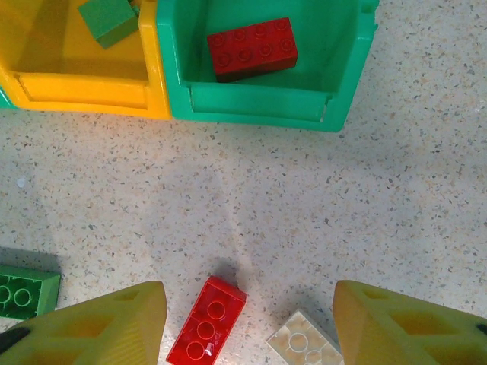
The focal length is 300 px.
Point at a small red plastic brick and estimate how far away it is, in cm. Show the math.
Position in the image: (207, 319)
Edge pixels: (188, 317), (227, 337)
Size in the image = √((227 − 188)² + (337 − 317)²) = 44 px
True size ≈ 3.1 cm
Depth = focal length × true size / size in the image = 300 × 3.1 / 44 = 21.1 cm
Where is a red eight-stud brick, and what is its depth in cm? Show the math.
Position in the image: (253, 48)
Edge pixels: (212, 59), (294, 41)
Size in the image = √((294 − 212)² + (59 − 41)²) = 84 px
True size ≈ 6.2 cm
Depth = focal length × true size / size in the image = 300 × 6.2 / 84 = 22.1 cm
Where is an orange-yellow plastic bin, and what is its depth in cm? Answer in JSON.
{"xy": [84, 90], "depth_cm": 20.9}
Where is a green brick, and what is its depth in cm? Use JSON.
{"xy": [106, 19], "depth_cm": 23.3}
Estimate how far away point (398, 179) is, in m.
0.230
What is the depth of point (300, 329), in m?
0.206
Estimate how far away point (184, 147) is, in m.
0.242
